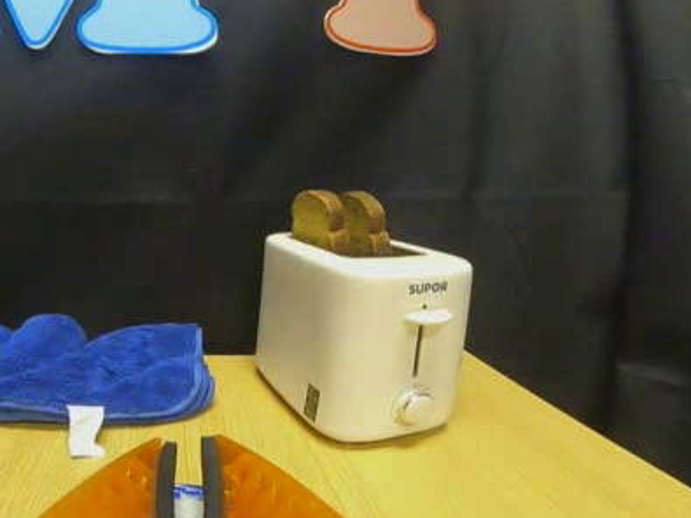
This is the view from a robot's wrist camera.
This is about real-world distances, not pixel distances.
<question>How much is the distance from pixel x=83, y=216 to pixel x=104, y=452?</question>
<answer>approx. 31.0 centimetres</answer>
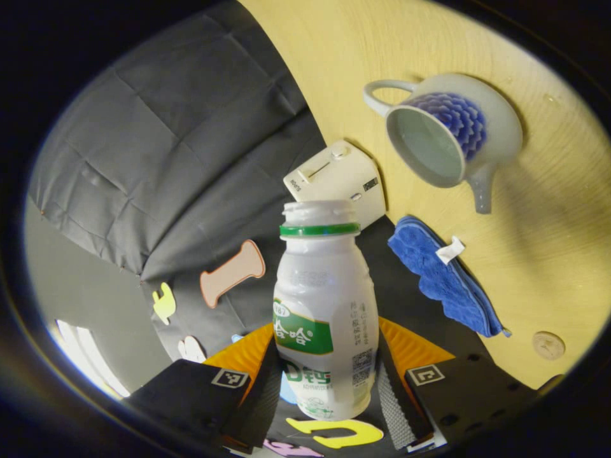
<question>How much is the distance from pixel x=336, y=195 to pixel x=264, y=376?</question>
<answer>approx. 34.1 centimetres</answer>
